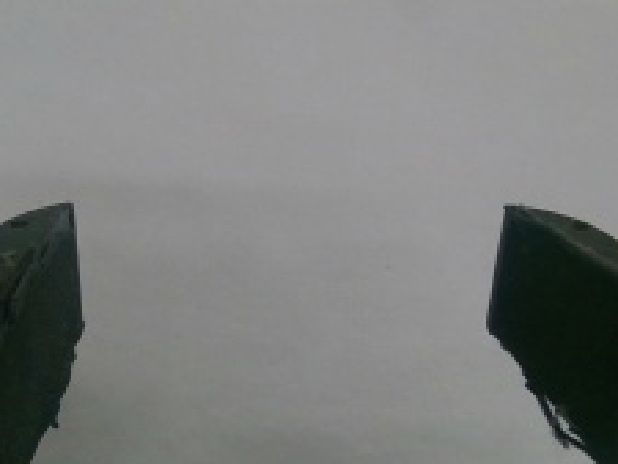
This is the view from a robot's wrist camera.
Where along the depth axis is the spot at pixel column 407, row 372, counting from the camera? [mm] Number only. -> 146
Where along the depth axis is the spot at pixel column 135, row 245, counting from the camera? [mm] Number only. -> 145
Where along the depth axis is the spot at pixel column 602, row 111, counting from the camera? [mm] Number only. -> 249
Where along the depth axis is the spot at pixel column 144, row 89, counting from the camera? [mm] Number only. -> 182
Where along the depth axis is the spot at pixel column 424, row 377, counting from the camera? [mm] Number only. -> 146
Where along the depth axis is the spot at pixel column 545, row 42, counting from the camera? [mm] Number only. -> 272
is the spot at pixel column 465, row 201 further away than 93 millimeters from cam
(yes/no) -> yes
